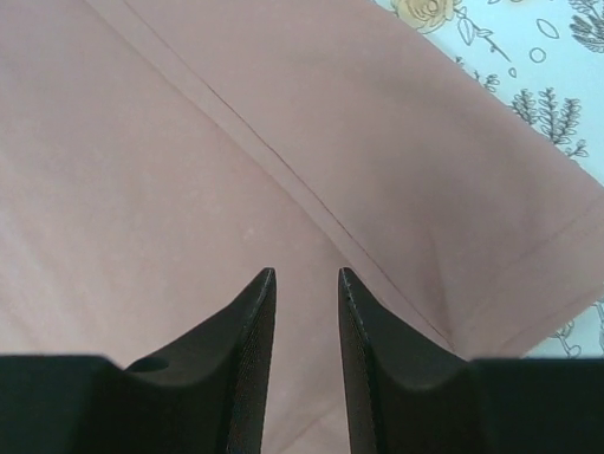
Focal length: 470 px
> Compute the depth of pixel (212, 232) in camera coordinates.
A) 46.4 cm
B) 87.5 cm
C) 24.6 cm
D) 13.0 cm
C)
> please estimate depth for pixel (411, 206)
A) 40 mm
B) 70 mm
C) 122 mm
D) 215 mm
D)
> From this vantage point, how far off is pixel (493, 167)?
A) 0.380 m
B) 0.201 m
B)
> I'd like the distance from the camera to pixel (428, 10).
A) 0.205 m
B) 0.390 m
A)
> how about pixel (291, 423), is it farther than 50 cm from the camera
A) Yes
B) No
B)
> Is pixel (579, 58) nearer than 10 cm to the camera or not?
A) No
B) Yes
A)
